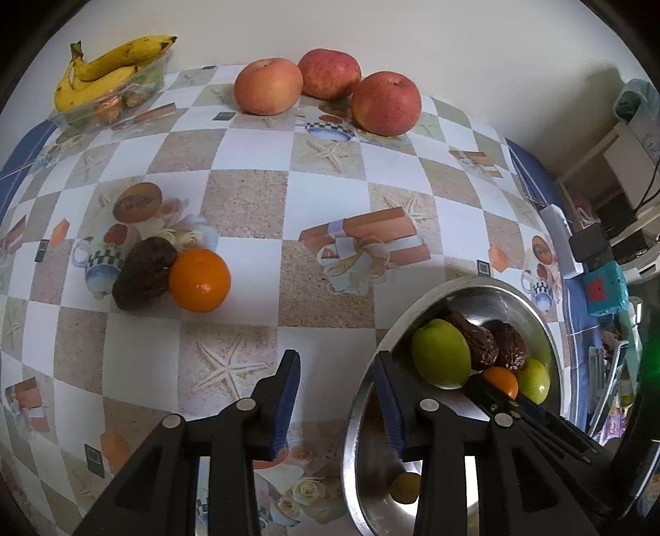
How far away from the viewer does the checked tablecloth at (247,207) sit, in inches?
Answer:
It's 6.8 inches away.
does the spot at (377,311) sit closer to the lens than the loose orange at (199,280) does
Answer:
No.
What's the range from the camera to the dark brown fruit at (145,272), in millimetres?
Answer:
121 millimetres, roughly.
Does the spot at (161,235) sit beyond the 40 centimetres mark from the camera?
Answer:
No.
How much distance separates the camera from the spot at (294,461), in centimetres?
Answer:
It's 13.2 centimetres away.
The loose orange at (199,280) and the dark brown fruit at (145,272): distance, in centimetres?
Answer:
My estimate is 4.0 centimetres.
